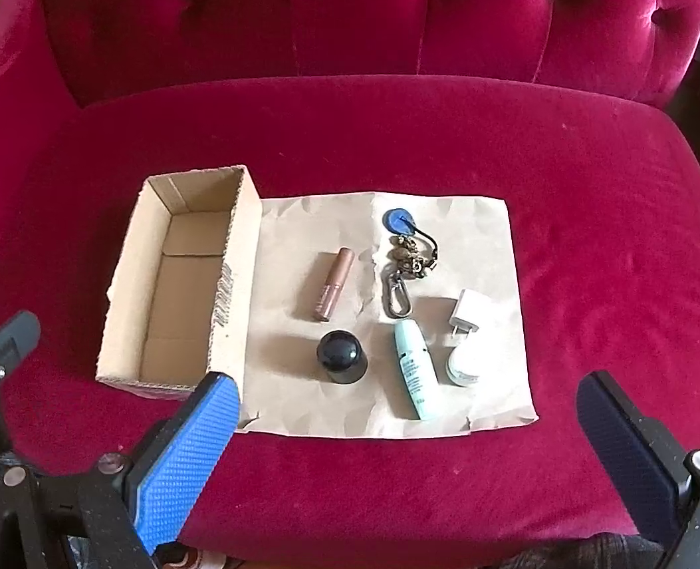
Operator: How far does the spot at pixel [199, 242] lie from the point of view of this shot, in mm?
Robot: 400 millimetres
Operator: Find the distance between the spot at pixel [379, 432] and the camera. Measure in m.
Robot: 0.331 metres
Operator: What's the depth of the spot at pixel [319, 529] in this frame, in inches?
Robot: 12.3 inches
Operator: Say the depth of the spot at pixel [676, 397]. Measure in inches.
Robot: 12.4 inches
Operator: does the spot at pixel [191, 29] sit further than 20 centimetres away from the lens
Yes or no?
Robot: yes
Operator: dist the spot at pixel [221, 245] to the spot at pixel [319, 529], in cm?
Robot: 28.2 centimetres
